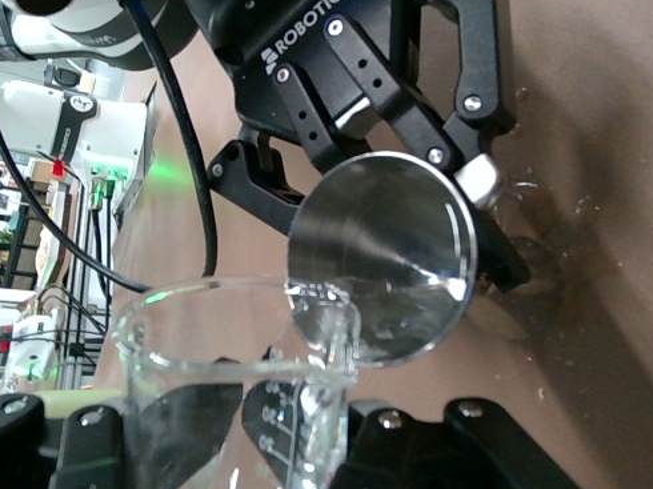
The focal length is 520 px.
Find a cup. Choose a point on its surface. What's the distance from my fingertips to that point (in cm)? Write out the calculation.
Where the fingertips would meet: at (257, 372), depth ≈ 16.4 cm
Cup: at (280, 345), depth ≈ 14.3 cm
Forward = object depth - fingertip depth = 14.3 - 16.4 = -2.1 cm
Right of the fingertips ≈ 0.8 cm
Down from the fingertips ≈ -1.5 cm
Total distance = sqrt(forward^2 + right^2 + down^2) = sqrt((-2.1)^2 + 0.8^2 + (-1.5)^2) = 2.7 cm
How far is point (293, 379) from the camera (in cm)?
10.7
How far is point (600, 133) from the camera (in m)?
0.206
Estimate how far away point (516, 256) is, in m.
0.147
